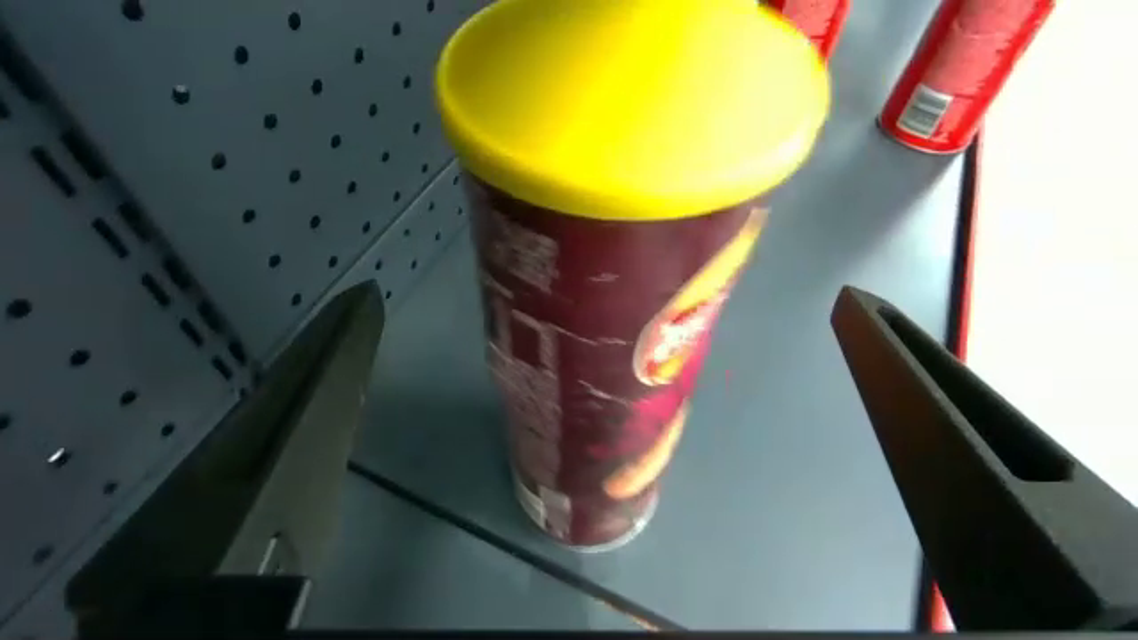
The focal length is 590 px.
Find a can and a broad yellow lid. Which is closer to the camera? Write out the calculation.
Can: pixel (978, 36), depth: about 37.2 cm
Broad yellow lid: pixel (633, 107), depth: about 9.5 cm
Comparison: 9.5 < 37.2
Closer: broad yellow lid
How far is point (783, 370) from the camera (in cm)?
31.0
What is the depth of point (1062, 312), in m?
0.35
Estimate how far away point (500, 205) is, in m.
0.11
